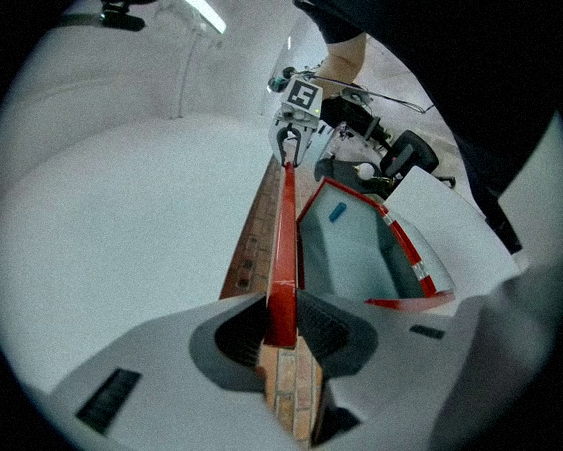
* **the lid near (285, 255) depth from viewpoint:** 13.9 centimetres
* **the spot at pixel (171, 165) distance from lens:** 51.3 centimetres
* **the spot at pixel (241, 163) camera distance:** 78.1 centimetres
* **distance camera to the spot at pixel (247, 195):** 55.7 centimetres
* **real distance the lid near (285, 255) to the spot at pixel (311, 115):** 32.4 centimetres
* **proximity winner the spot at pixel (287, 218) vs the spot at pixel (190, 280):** the spot at pixel (287, 218)
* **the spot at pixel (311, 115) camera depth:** 26.0 centimetres
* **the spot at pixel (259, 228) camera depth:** 63.0 centimetres
